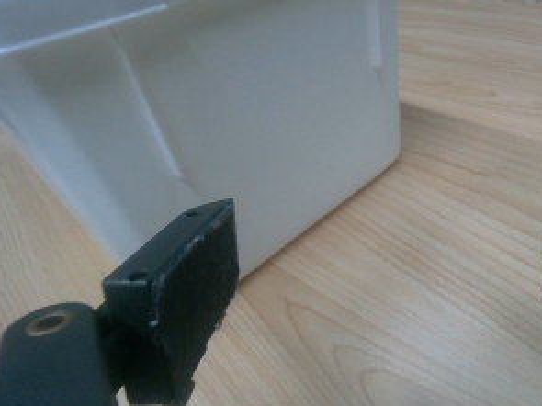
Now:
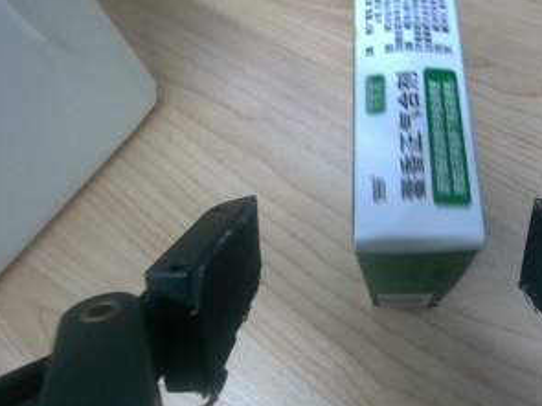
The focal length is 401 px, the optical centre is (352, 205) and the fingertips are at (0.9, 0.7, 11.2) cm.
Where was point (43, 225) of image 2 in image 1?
[292, 237]
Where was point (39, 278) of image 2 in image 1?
[288, 278]
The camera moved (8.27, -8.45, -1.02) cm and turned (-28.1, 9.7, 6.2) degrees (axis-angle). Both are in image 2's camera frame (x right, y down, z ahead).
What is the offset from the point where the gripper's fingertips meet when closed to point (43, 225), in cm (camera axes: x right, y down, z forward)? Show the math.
Same point in image 1: (292, 237)
Lens distortion: small
Corrected for the turn = (292, 237) rotated by (28.1, -9.7, -6.2) degrees = (203, 39)
Shift in y = 39 - 225 = -186 px
Pixels from centre = 39 - 205 = -166 px
Depth = (focal length * move down - pixels from centre * move ahead) / shift = (401 * (-8.45) - (-166) * (-1.02)) / (-186) = (-3388.45 - 169.32) / (-186) = -3557.77 / (-186) = 19.1 cm
Right of the camera ≈ -14.9 cm
Down from the camera ≈ 1.0 cm
From the fingertips = (right, down, depth) - fingertips = (-14.9, 1.0, 19.1) - (0.9, 0.7, 11.2) = (-15.8, 0.3, 7.9) cm
Would closing now pinch that exact spot? no
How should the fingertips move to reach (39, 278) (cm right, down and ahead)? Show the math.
Same point in image 1: (288, 278)
Lens distortion: small
Corrected for the turn = (288, 278) rotated by (28.1, -9.7, -6.2) degrees = (209, 86)
Shift in y = 86 - 278 = -192 px
Pixels from centre = 86 - 205 = -119 px
Depth = (focal length * move down - pixels from centre * move ahead) / shift = (401 * (-8.45) - (-119) * (-1.02)) / (-192) = (-3388.45 - 121.38) / (-192) = -3509.83 / (-192) = 18.3 cm
Right of the camera = (x - centre x) * depth / focal length = (39 - 352) * 18.3 / 401 = -14.3 cm
Down from the camera = (y - centre y) * depth / focal length = (278 - 205) * 18.3 / 401 = 3.3 cm
From the fingertips = (right, down, depth) - fingertips = (-14.3, 3.3, 18.3) - (0.9, 0.7, 11.2) = (-15.2, 2.6, 7.1) cm
Would closing now pinch that exact spot? no
